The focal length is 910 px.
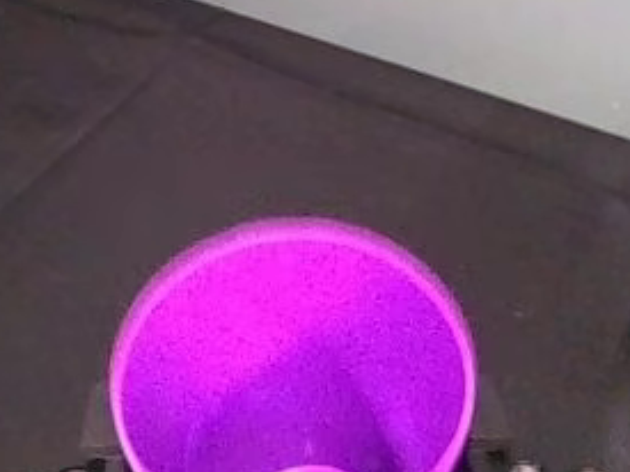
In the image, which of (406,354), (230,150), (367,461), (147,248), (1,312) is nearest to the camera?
(406,354)

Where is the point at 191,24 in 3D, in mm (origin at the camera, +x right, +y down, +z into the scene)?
(-67, -114, 473)

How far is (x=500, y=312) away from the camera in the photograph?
1.136 feet

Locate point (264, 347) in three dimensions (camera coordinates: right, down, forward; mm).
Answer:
(-11, 23, 190)

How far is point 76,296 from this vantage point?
34.5 centimetres

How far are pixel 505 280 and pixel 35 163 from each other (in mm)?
206

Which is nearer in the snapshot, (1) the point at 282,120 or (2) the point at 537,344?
(2) the point at 537,344

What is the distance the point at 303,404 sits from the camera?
0.200m

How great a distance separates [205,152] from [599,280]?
0.565ft

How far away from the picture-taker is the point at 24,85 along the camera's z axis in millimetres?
434

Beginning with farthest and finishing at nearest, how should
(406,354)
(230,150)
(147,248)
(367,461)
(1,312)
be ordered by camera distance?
(230,150) > (147,248) > (1,312) > (367,461) > (406,354)

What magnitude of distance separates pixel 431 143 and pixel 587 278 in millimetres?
93

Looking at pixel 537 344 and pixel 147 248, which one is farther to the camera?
pixel 147 248

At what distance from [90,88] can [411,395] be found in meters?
0.298

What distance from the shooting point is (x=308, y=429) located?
20.5 cm

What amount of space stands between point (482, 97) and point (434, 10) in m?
0.320

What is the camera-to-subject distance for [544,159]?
1.331 feet

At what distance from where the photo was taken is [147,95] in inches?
16.95

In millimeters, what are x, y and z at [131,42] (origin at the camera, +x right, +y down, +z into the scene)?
(-96, -102, 461)

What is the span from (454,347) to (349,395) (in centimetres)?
3.4

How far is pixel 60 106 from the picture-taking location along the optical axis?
0.424m

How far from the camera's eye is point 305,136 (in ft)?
1.354
